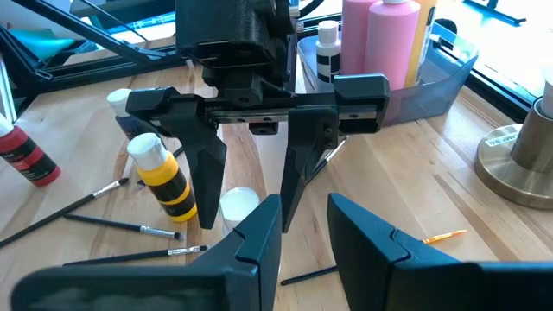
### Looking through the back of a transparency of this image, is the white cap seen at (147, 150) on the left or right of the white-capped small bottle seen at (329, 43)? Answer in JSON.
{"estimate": "right"}

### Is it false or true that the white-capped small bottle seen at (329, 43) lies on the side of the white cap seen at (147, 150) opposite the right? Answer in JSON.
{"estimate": "false"}

